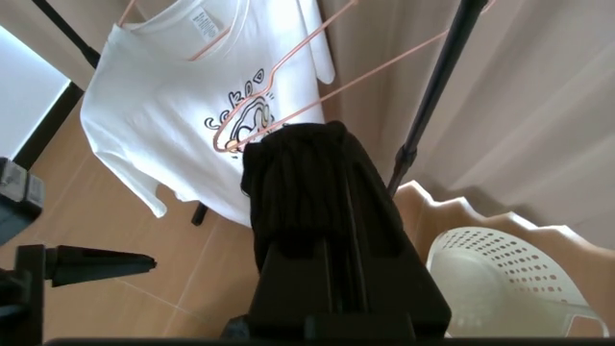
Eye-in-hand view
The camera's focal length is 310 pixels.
Looking through the camera, the spot at pixel (519, 43) is about 22 inches away.
The real-world distance between the spot at pixel (433, 134) and the spot at pixel (21, 15) is approximately 65 inches.
The spot at pixel (173, 53) has a depth from the camera of 18 inches.
In the depth comparison of the spot at pixel (21, 15) and the spot at pixel (433, 134), the closer one is the spot at pixel (433, 134).
Of the spot at pixel (49, 71) and the spot at pixel (133, 148), the lower depth value goes to the spot at pixel (133, 148).
